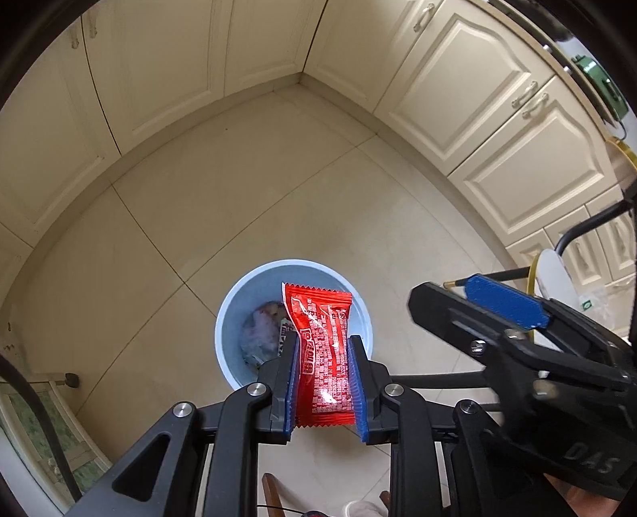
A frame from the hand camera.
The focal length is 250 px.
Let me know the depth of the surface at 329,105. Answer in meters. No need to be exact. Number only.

1.04

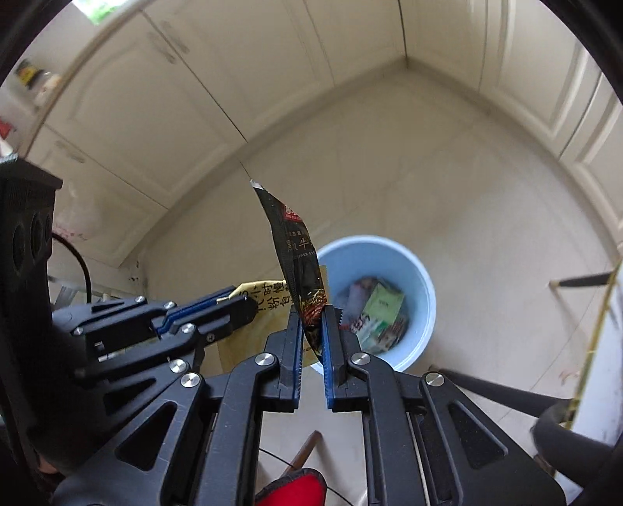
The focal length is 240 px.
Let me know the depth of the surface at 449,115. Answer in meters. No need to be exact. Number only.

0.69

